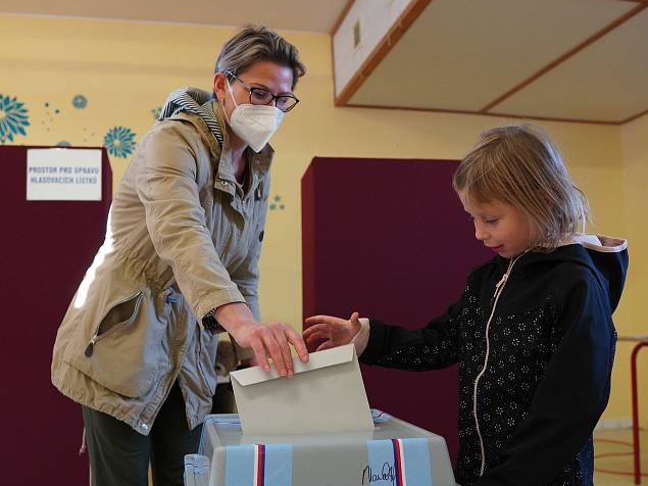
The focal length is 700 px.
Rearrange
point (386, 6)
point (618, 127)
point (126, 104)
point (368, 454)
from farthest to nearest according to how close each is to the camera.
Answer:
point (618, 127)
point (126, 104)
point (386, 6)
point (368, 454)

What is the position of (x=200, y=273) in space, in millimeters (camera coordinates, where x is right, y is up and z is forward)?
(-190, -47, 1086)

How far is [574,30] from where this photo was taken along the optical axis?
3152mm

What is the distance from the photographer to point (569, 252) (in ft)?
3.41

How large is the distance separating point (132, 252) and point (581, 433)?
84 cm

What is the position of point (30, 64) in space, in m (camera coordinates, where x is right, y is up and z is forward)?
(-1.65, 1.00, 4.00)

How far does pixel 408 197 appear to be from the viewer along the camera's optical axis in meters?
2.05

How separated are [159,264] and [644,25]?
8.83 feet

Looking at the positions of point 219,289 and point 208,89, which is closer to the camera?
point 219,289

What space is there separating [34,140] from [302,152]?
4.97 ft

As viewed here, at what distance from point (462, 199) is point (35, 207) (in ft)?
5.68

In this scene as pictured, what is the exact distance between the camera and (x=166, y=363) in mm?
1348

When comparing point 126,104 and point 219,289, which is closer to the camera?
point 219,289

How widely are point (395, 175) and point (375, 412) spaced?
3.46ft

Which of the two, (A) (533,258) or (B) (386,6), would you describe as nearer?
(A) (533,258)

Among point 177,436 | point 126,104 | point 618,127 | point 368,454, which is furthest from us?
point 618,127

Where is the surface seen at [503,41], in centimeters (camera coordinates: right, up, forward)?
(85, 95, 330)

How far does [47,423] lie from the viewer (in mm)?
2327

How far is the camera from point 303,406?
919 millimetres

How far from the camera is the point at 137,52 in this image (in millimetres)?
4110

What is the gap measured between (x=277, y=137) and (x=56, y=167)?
1952mm

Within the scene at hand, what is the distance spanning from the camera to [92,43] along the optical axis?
13.4 ft

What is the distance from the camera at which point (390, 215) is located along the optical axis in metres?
2.04
